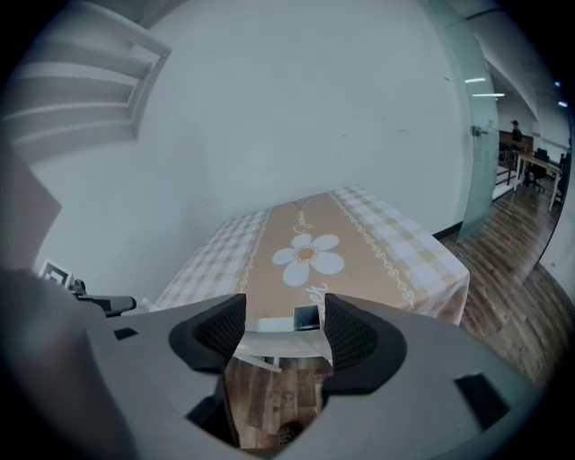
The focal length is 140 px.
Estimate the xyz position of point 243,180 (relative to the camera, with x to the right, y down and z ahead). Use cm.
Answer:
(-23.9, -26.9, 73.5)

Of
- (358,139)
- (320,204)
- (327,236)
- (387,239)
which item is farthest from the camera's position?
(358,139)

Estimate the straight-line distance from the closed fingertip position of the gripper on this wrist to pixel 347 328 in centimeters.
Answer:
6.0

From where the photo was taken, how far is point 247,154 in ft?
2.20

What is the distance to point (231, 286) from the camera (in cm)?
30.7

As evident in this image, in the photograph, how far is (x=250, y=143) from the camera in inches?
25.37

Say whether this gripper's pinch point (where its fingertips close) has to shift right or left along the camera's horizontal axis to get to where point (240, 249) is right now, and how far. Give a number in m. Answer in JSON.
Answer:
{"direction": "left", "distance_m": 0.148}

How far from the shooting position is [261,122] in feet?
1.95

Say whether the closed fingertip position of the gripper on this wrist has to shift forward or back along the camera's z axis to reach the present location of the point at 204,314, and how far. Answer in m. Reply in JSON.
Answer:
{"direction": "back", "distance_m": 0.050}

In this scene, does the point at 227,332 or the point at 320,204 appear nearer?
the point at 227,332

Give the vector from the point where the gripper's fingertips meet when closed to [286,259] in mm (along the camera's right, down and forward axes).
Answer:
(7, 27, 231)

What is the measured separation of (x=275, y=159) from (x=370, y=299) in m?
0.72

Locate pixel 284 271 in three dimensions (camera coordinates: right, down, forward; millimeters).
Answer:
(-4, 101, 302)

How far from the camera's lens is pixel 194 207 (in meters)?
0.82

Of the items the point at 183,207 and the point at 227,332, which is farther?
the point at 183,207

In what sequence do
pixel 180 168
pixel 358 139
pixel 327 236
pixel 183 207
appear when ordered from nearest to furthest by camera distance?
pixel 327 236, pixel 358 139, pixel 180 168, pixel 183 207

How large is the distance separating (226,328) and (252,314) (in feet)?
0.63

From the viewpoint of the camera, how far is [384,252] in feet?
0.82

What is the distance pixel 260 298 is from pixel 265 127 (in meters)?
0.75

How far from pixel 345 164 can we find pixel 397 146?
36.6cm

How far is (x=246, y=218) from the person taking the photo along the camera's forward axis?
0.70m

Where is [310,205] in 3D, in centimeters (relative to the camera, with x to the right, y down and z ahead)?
(10.6, -9.6, 58.3)

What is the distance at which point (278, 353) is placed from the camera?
20.2 centimetres

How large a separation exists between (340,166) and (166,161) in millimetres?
1088

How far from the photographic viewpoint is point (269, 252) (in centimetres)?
38.3

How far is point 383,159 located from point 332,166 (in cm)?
31.8

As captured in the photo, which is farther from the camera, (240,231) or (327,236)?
(240,231)
